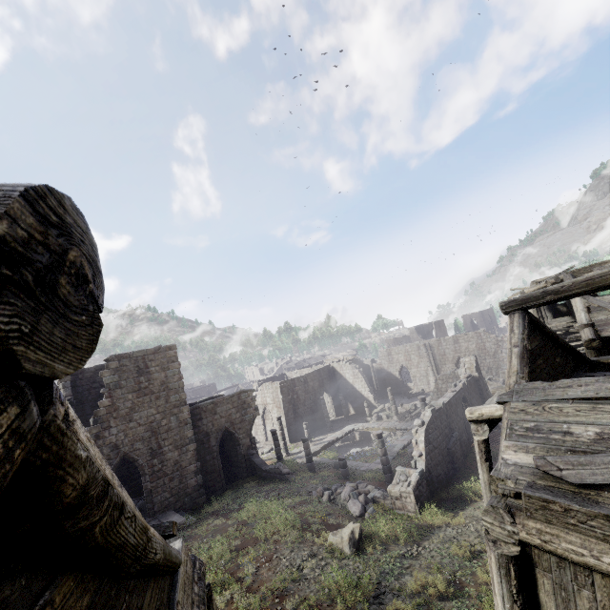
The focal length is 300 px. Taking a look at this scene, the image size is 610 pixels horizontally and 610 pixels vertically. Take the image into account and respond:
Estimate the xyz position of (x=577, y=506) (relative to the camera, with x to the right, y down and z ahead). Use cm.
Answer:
(383, 284, 429)

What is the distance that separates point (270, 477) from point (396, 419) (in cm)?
1685

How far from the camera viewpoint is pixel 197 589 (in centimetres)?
395

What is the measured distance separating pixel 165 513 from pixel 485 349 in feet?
123

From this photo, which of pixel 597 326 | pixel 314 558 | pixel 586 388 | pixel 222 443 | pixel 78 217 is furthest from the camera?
pixel 222 443

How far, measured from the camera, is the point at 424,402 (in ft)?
78.6

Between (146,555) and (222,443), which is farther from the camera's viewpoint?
(222,443)

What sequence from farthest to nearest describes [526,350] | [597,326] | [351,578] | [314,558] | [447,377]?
[447,377] > [597,326] > [314,558] > [351,578] > [526,350]

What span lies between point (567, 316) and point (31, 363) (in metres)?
28.0

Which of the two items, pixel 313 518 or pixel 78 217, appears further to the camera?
pixel 313 518

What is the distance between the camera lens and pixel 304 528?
13289 mm

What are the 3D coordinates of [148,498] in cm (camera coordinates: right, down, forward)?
(-911, 1127, 1772)

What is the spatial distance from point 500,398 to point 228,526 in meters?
14.7

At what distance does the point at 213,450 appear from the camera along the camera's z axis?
21.9m

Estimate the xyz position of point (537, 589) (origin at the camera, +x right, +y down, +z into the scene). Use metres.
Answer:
(3.62, 4.43, 4.75)

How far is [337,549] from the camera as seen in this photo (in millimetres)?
11539

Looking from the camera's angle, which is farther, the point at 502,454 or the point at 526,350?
the point at 526,350

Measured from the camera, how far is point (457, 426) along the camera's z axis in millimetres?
20312

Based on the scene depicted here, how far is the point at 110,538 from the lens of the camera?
134 cm

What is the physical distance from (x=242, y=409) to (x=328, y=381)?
19.2 m

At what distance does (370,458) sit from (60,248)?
28.0 m

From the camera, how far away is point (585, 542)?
13.8ft

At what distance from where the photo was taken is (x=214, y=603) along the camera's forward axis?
4559 millimetres
